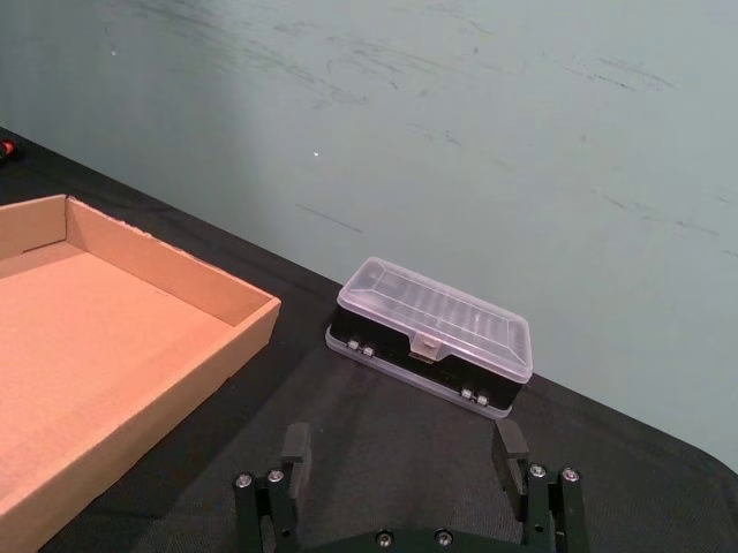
hey which is further back, the surface at (163, 286) or the surface at (121, 195)
The surface at (121, 195).

From the camera, how far is the surface at (90, 120)?
About 831 mm.

Between the surface at (378, 414) and the surface at (554, 217), which is at greater depth?
The surface at (554, 217).

Which of the surface at (589, 477) or the surface at (663, 400) is the shorter distance from the camera?
The surface at (589, 477).

